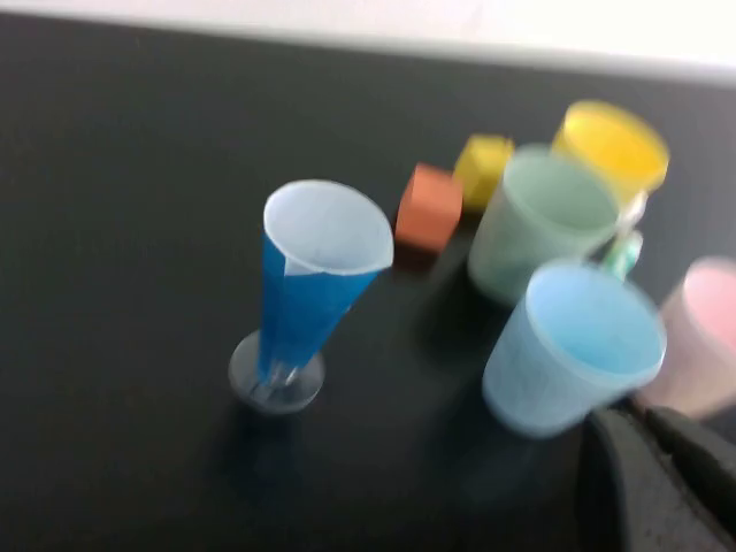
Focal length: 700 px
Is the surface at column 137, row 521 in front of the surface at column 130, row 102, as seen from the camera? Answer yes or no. Yes
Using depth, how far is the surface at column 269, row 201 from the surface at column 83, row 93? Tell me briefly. The distance is about 272 millimetres.
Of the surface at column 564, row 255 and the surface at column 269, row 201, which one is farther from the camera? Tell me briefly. The surface at column 564, row 255 sits farther back.
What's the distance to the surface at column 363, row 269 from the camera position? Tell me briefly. It's roughly 274 millimetres from the lens.
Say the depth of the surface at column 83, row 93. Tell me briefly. Estimated at 482 millimetres.
